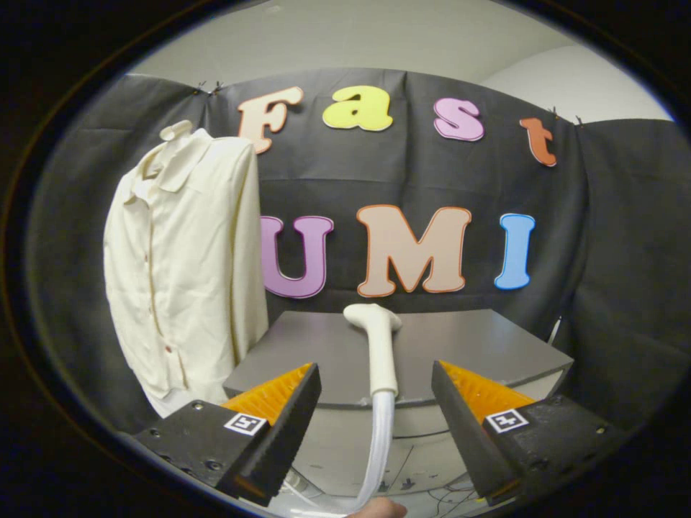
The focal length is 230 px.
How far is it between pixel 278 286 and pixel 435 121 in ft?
2.606

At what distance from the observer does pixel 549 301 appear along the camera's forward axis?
60.3cm

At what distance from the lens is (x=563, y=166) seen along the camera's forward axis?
544 millimetres

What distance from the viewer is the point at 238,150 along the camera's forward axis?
313 mm

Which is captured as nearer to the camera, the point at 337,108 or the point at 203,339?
the point at 203,339

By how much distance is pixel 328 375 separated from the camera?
0.929ft

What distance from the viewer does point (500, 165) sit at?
0.585 meters

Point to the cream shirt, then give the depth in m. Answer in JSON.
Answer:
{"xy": [186, 266], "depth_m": 0.296}

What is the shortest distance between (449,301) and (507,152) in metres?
0.638

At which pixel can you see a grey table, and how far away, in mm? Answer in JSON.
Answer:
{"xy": [478, 344], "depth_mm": 334}

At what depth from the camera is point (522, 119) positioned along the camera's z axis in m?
0.541

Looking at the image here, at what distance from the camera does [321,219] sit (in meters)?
0.662

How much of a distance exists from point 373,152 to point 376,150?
1.2 centimetres

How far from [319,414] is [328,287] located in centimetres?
48.7

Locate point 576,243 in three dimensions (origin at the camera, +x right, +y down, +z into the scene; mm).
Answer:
(875, -81, 553)

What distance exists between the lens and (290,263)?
691 millimetres

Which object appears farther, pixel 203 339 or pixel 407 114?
pixel 407 114

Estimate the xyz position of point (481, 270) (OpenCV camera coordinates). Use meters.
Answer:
(0.423, 0.041, 0.636)
